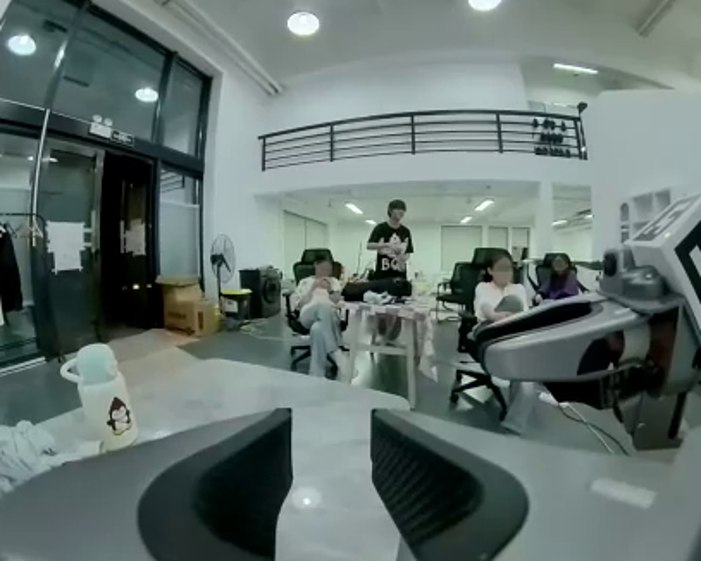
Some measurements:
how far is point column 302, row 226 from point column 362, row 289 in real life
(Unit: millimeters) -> Roughly 5685 mm.
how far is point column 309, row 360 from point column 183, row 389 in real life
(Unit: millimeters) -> Roughly 2027 mm.
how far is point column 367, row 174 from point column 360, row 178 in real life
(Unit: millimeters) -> Roughly 135 mm.
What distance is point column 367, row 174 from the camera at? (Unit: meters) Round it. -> It's roughly 4.39 m from the lens.
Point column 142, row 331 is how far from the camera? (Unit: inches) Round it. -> 117 in, roughly.
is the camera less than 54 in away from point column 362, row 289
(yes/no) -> no
